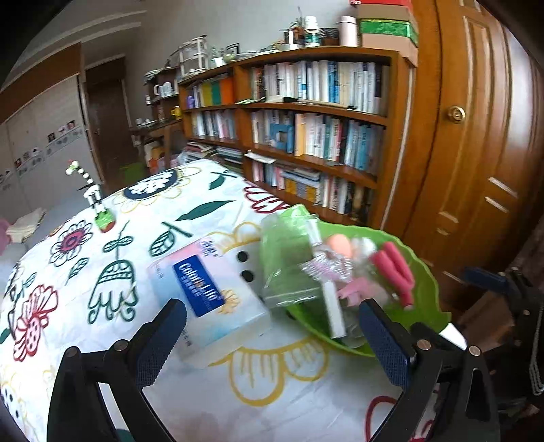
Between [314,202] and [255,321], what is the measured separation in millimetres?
967

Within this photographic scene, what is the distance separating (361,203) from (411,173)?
28.2 cm

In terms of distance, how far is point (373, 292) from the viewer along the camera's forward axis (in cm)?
18.5

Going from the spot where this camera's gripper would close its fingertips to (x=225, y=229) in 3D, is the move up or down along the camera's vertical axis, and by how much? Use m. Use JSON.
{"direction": "up", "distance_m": 0.050}

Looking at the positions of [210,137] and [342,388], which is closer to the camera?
[342,388]

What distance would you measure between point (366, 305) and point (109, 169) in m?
4.38

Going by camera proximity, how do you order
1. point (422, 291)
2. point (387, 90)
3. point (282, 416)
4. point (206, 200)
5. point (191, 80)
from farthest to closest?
point (191, 80)
point (387, 90)
point (206, 200)
point (422, 291)
point (282, 416)

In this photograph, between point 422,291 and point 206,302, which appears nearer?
point 206,302

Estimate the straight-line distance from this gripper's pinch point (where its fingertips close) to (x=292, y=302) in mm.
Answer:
54

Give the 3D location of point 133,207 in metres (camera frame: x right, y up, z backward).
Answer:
(-0.308, 0.070, -0.383)

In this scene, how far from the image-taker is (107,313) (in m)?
0.20

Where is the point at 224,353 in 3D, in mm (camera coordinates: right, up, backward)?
(-47, -108, -175)

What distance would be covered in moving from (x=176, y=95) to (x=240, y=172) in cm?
125.2

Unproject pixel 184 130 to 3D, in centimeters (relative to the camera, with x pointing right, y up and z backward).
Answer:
(-76.0, 92.7, -149.7)

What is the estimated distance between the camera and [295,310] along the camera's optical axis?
182 mm

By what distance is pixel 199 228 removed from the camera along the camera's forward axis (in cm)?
32.7

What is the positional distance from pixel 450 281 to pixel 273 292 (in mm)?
1147

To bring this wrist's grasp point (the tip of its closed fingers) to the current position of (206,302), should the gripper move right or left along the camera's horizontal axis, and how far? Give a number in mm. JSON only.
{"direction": "left", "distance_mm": 59}

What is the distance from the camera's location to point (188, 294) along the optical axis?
0.18 meters

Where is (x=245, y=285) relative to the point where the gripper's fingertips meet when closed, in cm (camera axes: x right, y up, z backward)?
(-2.6, -0.8, -6.5)

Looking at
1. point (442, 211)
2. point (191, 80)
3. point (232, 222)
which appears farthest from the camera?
point (191, 80)

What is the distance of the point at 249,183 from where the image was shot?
437mm

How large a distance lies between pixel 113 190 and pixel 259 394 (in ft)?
10.31

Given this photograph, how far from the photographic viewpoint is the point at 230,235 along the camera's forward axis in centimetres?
31.5

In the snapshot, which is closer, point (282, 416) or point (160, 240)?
point (282, 416)

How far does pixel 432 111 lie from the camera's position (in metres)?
0.53

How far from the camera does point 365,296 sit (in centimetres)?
17.7
